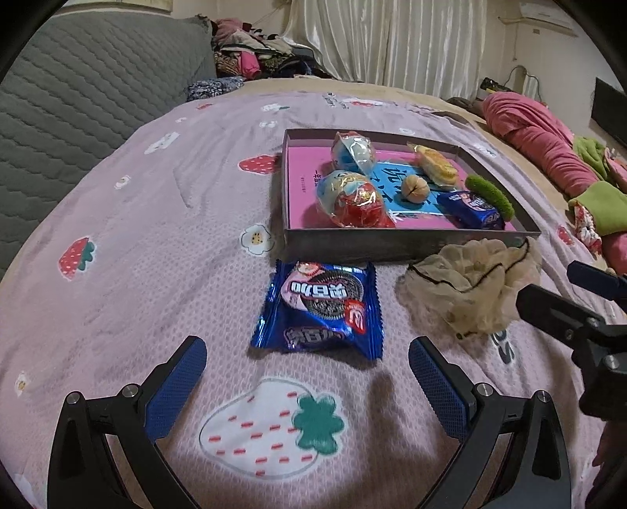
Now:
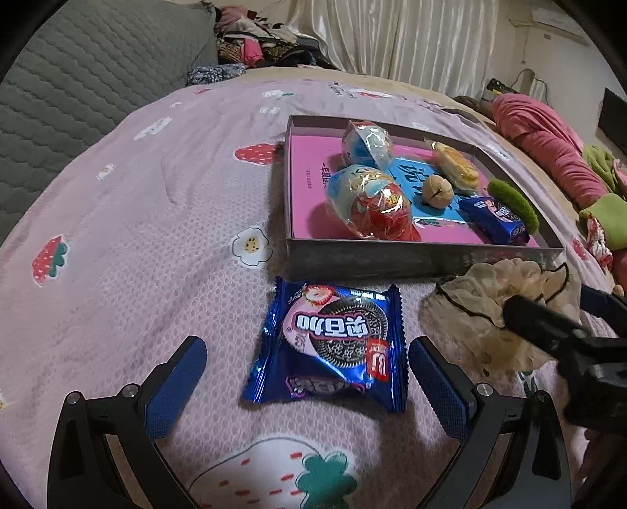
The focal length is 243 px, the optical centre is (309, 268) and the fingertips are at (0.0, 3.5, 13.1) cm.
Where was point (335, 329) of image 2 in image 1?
[321, 293]
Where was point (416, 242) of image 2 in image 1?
[387, 229]
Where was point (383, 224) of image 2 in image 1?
[360, 215]
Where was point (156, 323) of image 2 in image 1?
[182, 296]
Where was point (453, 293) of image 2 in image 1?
[423, 268]
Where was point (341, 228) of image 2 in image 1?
[327, 221]
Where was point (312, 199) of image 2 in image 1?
[306, 200]
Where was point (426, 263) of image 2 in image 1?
[402, 247]
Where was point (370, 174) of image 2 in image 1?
[348, 177]
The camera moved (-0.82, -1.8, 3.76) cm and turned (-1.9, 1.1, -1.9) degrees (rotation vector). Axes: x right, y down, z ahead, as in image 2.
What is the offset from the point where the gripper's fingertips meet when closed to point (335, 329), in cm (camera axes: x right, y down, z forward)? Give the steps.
Same point in image 1: (321, 293)
Lens distortion: small
Without the rotation = (321, 293) rotated by (1.9, -1.1, 1.9) degrees = (316, 285)
Parallax in y = 285 - 329 = -44 px
Pixels from centre = 285 - 268 = 17 px
Depth = (focal length · move down - pixels from centre · move ahead) / parallax = (243 · (-1.8) - 17 · 3.76) / (-44) = (-437.4 - 63.92) / (-44) = -501.32 / (-44) = 11.4 cm
Right of the camera ≈ 1.3 cm
Down from the camera ≈ 3.0 cm
Offset = (right, down, depth) - fingertips = (1.3, 3.0, 11.4) - (0.0, 3.5, 13.1) = (1.3, -0.5, -1.7) cm
Between the fingers? yes
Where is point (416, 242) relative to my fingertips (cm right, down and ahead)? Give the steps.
Same point in image 1: (387, 229)
Lens distortion: too large to triangulate
Depth by eye ≈ 13.5 cm
Right of the camera ≈ 6.4 cm
Down from the camera ≈ -1.5 cm
Offset = (right, down, depth) - fingertips = (6.4, -1.5, 13.5) - (0.0, 3.5, 13.1) = (6.4, -5.0, 0.4) cm
Between the fingers? no
